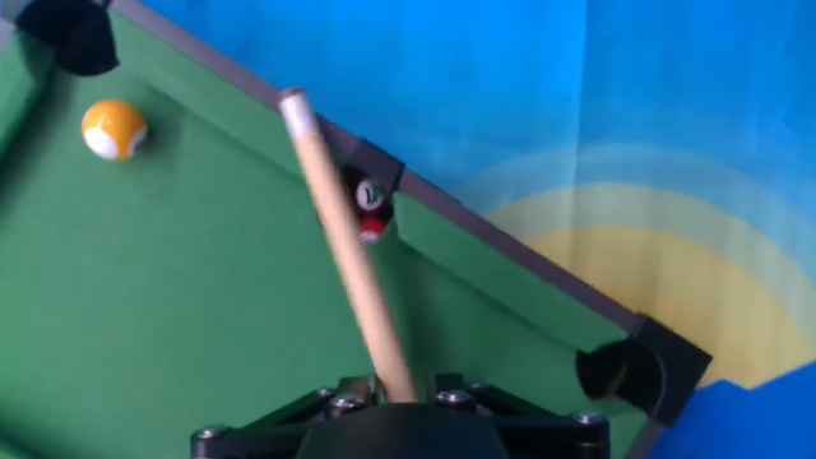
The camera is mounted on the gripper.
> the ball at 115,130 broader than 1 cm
yes
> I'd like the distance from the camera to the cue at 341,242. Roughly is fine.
22 cm
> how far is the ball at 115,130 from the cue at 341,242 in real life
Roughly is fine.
11 cm
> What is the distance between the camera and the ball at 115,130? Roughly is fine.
25 cm
